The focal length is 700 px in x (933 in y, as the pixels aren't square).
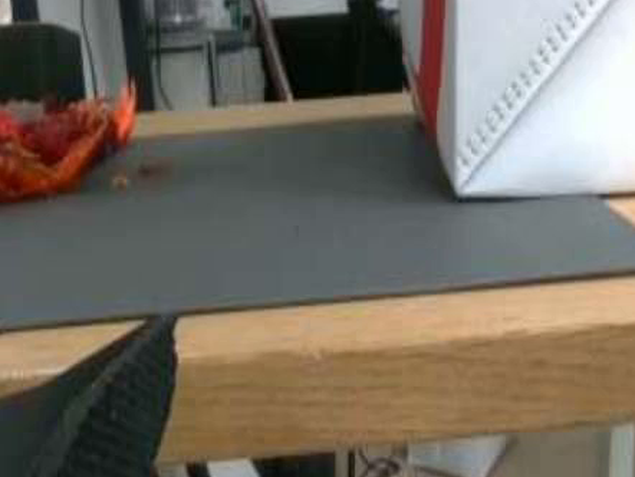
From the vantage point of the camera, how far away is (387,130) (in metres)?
0.515

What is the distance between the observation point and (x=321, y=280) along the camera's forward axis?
0.718ft

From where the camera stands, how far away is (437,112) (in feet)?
1.031

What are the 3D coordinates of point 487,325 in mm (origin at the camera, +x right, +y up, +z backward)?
(44, -17, -176)

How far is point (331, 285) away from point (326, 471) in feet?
4.542

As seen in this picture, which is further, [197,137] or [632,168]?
[197,137]

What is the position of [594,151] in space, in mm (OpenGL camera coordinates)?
(115, 27, -279)

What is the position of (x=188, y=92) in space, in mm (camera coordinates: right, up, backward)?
(-333, 288, -1934)

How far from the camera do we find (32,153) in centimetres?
39.7

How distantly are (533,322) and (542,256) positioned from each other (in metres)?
0.046

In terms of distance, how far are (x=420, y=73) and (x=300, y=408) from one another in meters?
0.209

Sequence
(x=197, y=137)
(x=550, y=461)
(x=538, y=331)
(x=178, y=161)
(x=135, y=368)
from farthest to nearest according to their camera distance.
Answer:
(x=550, y=461)
(x=197, y=137)
(x=178, y=161)
(x=538, y=331)
(x=135, y=368)

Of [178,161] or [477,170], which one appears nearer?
[477,170]

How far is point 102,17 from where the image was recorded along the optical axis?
133.2 cm

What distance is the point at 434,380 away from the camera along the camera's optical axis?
174 millimetres

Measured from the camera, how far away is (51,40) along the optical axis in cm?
75.3

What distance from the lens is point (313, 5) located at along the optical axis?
9.179 feet

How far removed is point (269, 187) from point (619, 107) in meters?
0.171

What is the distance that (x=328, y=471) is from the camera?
1.545 metres

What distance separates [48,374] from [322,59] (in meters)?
2.513

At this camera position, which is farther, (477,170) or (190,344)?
(477,170)

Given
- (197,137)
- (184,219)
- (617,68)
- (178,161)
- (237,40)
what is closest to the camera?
(617,68)

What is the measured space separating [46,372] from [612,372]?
144 mm
